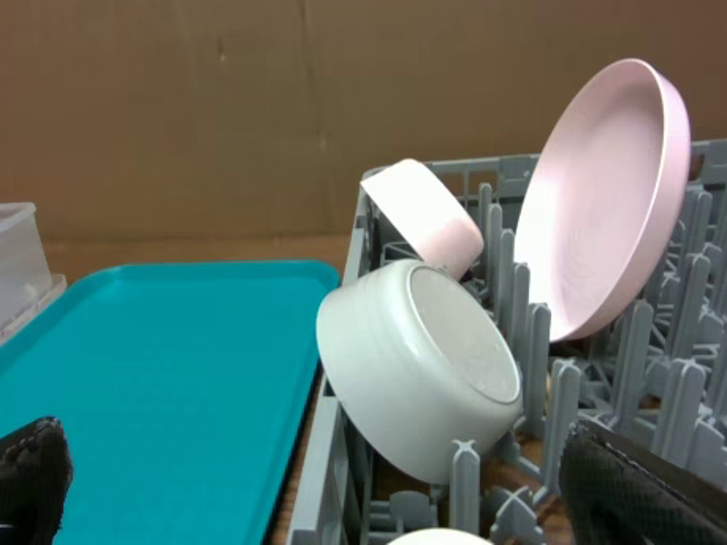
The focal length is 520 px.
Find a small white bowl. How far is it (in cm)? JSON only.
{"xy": [420, 368], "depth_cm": 22.2}
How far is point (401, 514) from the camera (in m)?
0.259
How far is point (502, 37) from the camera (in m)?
0.513
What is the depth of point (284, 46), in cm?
56.3
